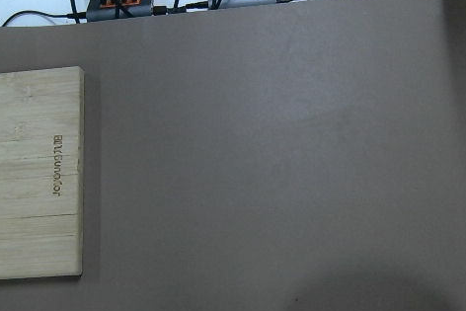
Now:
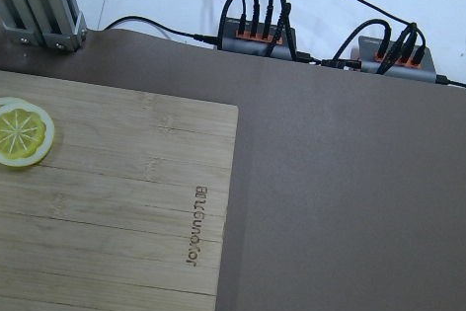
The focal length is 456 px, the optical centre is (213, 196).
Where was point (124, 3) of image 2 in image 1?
[13, 2]
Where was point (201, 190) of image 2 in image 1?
[58, 138]
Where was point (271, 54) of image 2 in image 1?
[124, 15]
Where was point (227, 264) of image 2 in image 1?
[89, 190]
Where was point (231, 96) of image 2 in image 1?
[78, 59]
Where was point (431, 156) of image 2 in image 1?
[247, 69]
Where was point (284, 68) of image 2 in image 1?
[122, 26]
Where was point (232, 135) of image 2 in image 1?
[77, 90]
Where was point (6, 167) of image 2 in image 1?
out of view
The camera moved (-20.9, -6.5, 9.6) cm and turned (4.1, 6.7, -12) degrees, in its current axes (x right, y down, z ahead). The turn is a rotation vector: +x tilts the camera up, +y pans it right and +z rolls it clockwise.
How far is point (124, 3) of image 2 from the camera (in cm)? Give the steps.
In image 1: (13, 2)
Lens distortion: small
With the camera's turn undone = (13, 2) rotated by (-4.1, -6.7, 12) degrees = (-3, -13)
Disparity in x = -3 - 124 = -127 px
Pixels from centre = -3 - 213 = -216 px
Depth = (focal length × move right - pixels from centre × move ahead) / disparity = (456 × (-20.9) - (-216) × 9.6) / (-127) = (-9530.4 - (-2073.6)) / (-127) = -7456.8 / (-127) = 58.7 cm
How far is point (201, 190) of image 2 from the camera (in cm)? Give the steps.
In image 1: (58, 138)
Lens distortion: small
With the camera's turn undone = (58, 138) rotated by (-4.1, -6.7, 12) degrees = (11, 131)
Disparity in x = 11 - 201 = -190 px
Pixels from centre = 11 - 213 = -202 px
Depth = (focal length × move right - pixels from centre × move ahead) / disparity = (456 × (-20.9) - (-202) × 9.6) / (-190) = (-9530.4 - (-1939.2)) / (-190) = -7591.2 / (-190) = 40.0 cm
